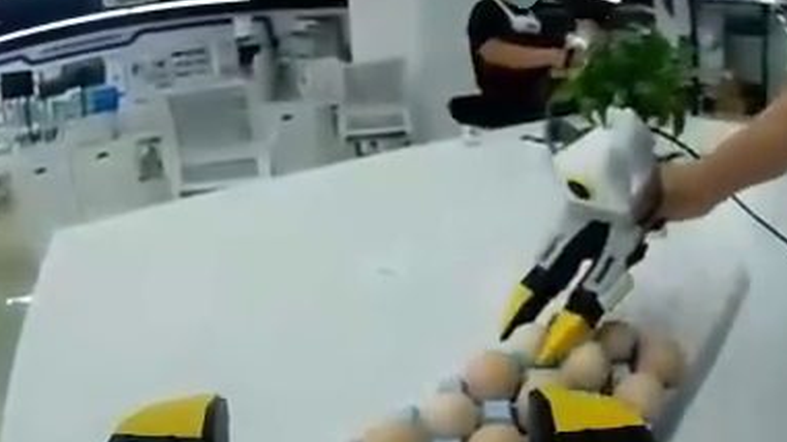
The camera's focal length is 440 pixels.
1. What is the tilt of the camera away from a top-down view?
about 68 deg
